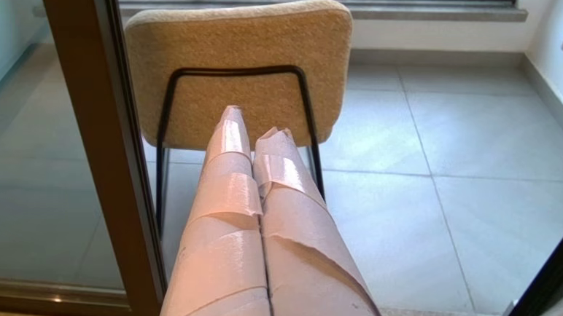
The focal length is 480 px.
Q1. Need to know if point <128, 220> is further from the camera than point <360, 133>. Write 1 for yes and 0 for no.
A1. 0

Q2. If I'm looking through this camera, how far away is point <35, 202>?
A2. About 41.0 inches from the camera.

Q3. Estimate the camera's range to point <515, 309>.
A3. It's about 50.5 inches away.

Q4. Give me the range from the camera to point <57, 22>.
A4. 28.5 inches from the camera.

